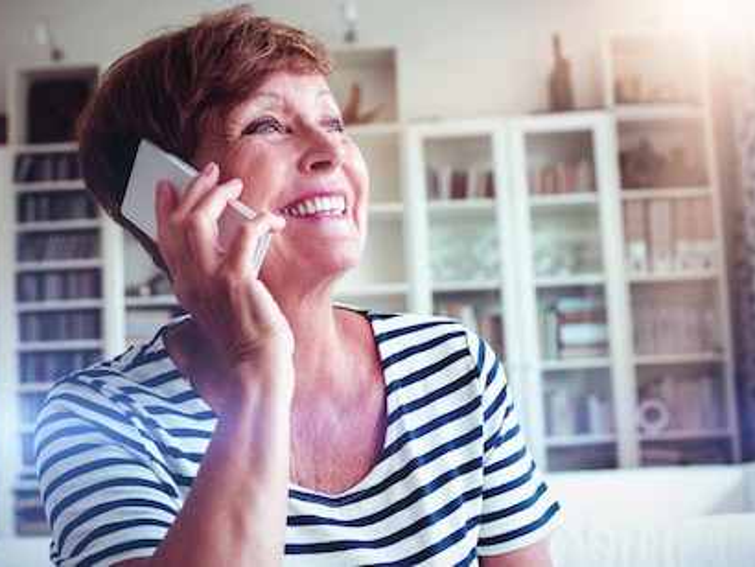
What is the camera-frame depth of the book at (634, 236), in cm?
292.4
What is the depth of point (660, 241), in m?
2.922
